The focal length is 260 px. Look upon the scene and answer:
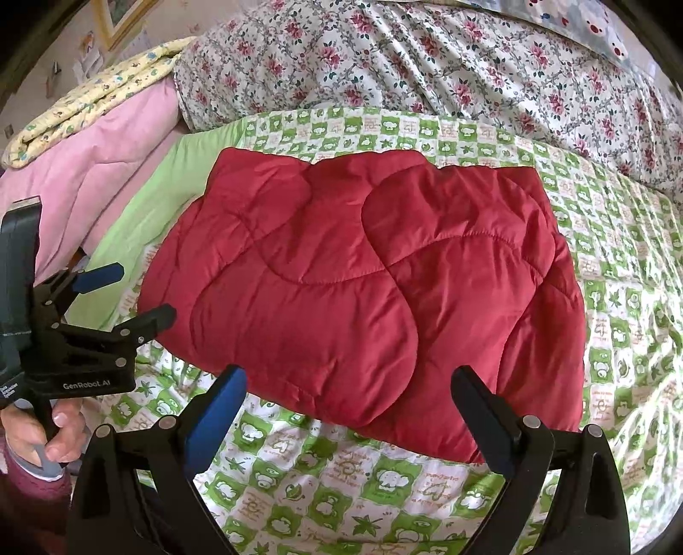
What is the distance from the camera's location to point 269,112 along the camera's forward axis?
53.6 centimetres

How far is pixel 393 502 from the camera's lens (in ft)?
0.546

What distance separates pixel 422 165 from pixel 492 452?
0.269 metres

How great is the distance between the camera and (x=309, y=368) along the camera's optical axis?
0.571ft

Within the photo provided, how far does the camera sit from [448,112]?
42.7cm

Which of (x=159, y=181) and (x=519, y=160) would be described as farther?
(x=159, y=181)

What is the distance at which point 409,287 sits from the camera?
18.6 cm

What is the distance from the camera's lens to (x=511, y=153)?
377 millimetres

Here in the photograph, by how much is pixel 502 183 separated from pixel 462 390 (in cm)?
23.3

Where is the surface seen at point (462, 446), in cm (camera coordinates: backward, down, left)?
(-14.2, 10.3, -7.8)

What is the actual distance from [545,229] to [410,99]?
41.5cm

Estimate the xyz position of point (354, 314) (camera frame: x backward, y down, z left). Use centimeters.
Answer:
(-18.1, 1.5, -0.5)

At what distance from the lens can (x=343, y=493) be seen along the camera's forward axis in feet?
0.605

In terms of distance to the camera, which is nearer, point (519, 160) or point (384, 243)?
point (384, 243)

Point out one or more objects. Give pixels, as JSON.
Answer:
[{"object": "yellow patterned blanket", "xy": [86, 98]}]

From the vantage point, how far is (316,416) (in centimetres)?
18.2

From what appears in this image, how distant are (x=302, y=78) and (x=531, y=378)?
0.660m

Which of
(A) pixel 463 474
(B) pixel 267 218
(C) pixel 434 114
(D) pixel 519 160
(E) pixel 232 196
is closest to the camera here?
(A) pixel 463 474
